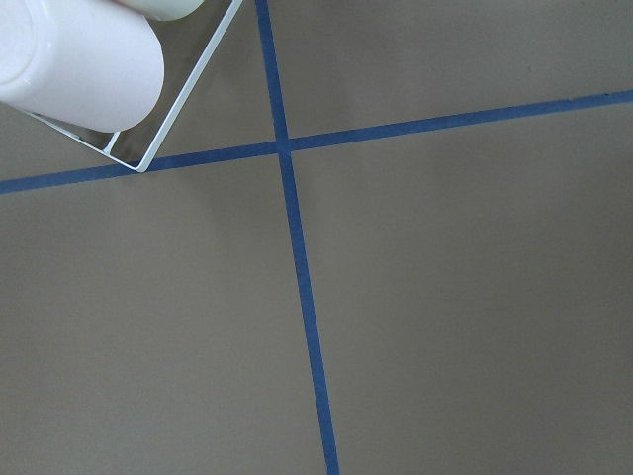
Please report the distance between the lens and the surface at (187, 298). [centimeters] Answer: Approx. 35.8 centimeters.
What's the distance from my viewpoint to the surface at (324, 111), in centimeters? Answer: Approx. 36.4 centimeters.
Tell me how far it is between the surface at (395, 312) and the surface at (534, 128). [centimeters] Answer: Approx. 18.5 centimeters.
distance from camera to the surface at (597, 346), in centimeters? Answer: Approx. 36.9 centimeters.
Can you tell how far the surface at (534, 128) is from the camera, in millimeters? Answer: Approx. 369 millimeters.
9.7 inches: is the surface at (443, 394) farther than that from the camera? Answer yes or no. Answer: Yes.
